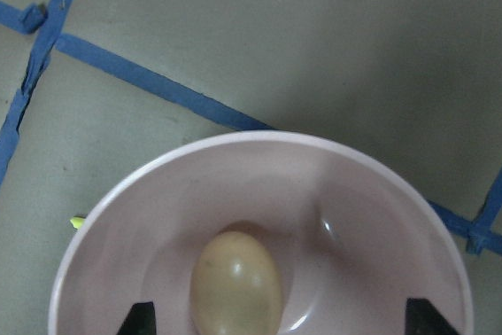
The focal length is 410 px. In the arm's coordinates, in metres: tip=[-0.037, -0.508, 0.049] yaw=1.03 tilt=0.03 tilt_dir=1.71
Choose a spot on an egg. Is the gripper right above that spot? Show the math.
Egg: pixel (236, 289)
Going straight down, the gripper lands at: (273, 290)
Offset right in the picture ≈ -0.016 m
Offset up in the picture ≈ 0.002 m
Picture right, in the arm's axes = (cos(yaw), sin(yaw)) = (cos(1.03), sin(1.03)) = (0.515, 0.857)
Picture up, in the arm's axes = (-sin(yaw), cos(yaw)) = (-0.857, 0.515)
Move = offset right · picture right + offset up · picture up = -0.016 · (0.515, 0.857) + 0.002 · (-0.857, 0.515) = (-0.010, -0.013) m
Goal = tip + move = (-0.037, -0.508) + (-0.010, -0.013) = (-0.047, -0.521) m
Length of the move = √((-0.010)² + (-0.013)²) = 0.016 m
Lined up (within 0.02 m)? 0.016 < 0.02, so yes
